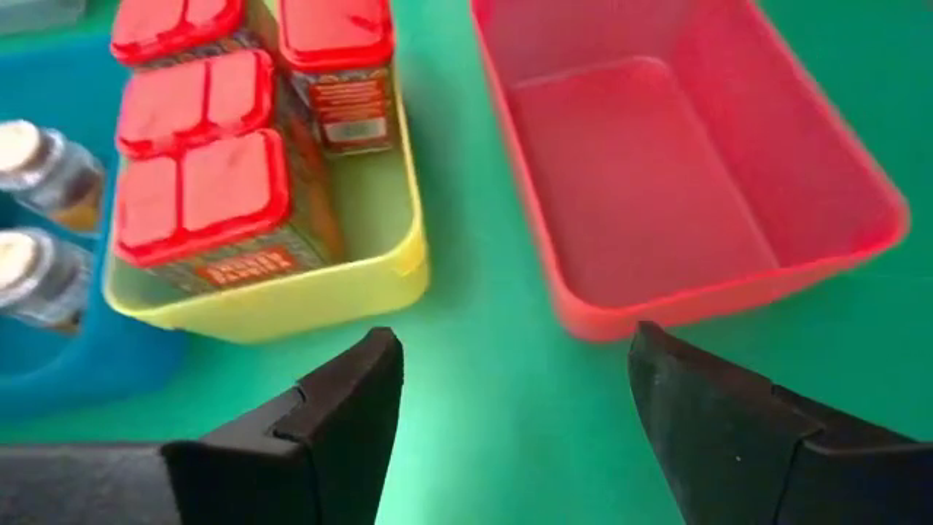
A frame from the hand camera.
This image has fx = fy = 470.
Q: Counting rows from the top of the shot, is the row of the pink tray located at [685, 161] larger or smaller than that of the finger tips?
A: smaller
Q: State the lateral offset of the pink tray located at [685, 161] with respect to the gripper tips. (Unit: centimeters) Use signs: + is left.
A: -10.9
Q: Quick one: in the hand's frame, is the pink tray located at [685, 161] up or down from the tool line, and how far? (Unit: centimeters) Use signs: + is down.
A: -2.3
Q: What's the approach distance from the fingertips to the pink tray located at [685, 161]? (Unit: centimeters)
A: 17.1
